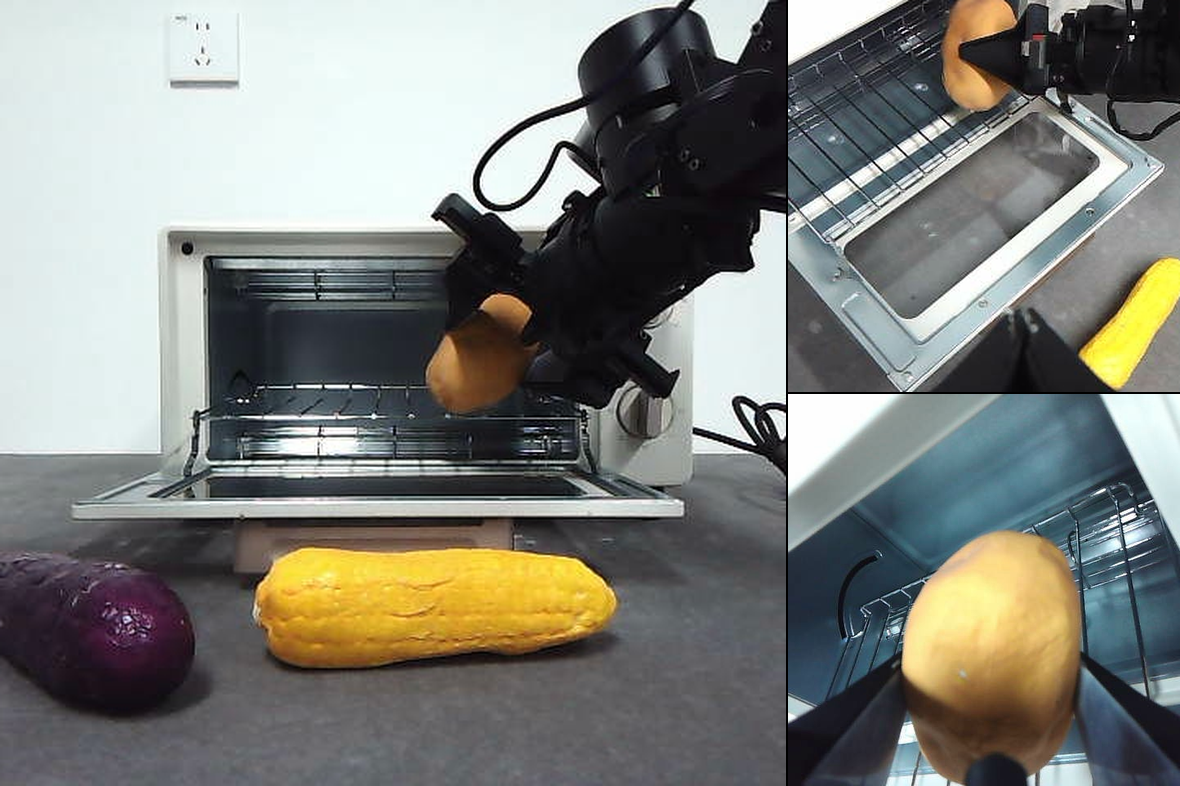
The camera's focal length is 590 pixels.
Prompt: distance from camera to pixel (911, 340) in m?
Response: 0.433

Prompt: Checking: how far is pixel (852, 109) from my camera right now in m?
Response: 0.573

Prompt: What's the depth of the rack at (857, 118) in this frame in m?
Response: 0.567

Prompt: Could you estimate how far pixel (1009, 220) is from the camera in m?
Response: 0.545

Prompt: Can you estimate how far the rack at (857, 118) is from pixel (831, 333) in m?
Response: 0.202

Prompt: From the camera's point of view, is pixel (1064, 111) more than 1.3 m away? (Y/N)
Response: N

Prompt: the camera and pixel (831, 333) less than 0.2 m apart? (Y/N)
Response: N

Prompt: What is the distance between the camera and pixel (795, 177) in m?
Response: 0.519

